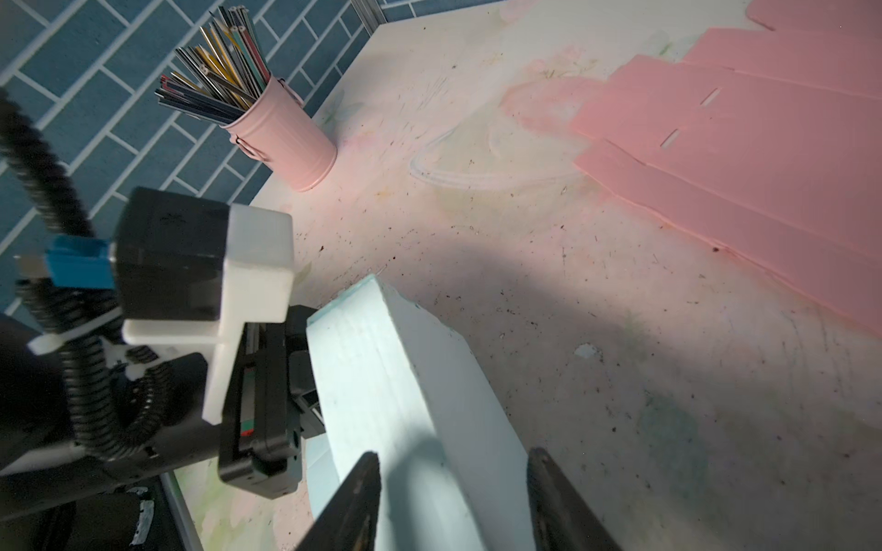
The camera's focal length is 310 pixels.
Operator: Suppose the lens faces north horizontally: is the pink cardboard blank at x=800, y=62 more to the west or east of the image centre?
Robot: east
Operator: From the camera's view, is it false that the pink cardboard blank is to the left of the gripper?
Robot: yes
